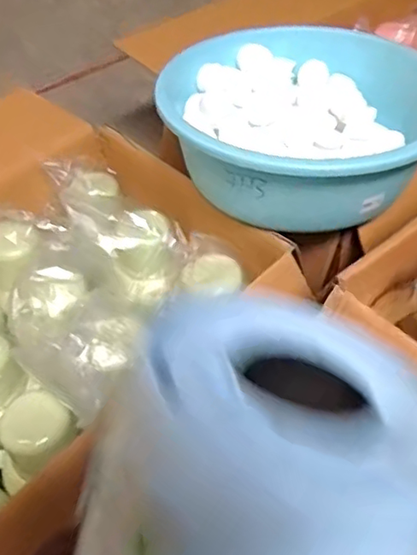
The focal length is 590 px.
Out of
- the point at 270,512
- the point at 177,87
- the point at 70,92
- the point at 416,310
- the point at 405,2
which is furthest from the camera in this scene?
the point at 70,92

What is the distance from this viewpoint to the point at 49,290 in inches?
28.95

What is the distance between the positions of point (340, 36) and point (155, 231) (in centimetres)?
38.0

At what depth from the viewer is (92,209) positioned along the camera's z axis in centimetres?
83.1

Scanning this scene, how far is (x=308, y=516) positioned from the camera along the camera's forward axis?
8.45 inches

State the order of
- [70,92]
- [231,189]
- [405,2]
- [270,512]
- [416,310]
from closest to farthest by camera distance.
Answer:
1. [270,512]
2. [416,310]
3. [231,189]
4. [405,2]
5. [70,92]

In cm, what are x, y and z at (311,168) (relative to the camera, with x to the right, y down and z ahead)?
(11.0, -11.6, 63.4)

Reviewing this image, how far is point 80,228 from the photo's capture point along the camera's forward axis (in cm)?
82.6

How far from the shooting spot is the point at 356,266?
47.6cm

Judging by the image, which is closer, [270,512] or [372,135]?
[270,512]

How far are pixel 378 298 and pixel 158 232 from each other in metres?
0.362

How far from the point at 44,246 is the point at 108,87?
1.021 metres

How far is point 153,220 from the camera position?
0.818 m

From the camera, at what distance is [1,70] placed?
1751 millimetres

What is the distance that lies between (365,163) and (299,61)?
0.967 ft

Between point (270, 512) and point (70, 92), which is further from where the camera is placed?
point (70, 92)

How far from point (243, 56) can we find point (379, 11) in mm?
449

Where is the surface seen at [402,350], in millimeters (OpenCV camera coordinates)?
(138, 52, 427)

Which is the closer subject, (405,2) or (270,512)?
(270,512)

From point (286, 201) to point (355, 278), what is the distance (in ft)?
0.723

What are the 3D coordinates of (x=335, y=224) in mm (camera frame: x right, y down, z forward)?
(148, -63, 697)

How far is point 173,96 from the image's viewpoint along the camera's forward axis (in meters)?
0.781

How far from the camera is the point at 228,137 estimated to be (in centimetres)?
78.2
